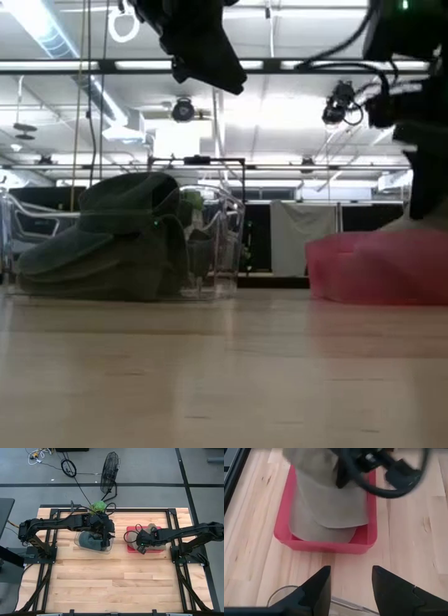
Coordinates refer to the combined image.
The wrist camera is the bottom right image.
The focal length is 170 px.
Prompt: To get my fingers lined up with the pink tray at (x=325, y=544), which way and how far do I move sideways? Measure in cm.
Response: left: 3.2

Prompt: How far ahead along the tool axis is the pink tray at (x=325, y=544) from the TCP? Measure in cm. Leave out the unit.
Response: 20.1

